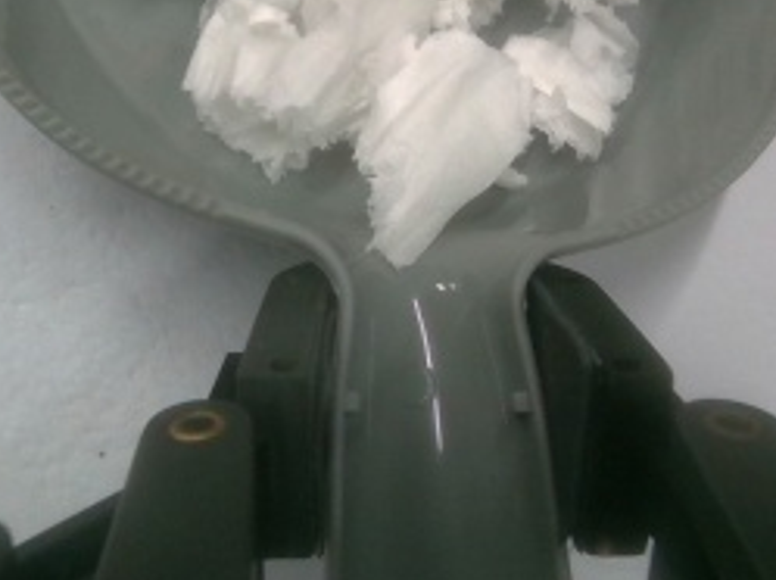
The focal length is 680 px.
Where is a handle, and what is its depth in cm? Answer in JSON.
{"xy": [447, 556], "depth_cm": 7.4}
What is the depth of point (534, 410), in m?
0.082
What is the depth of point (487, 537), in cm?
7.5
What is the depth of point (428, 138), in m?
0.105
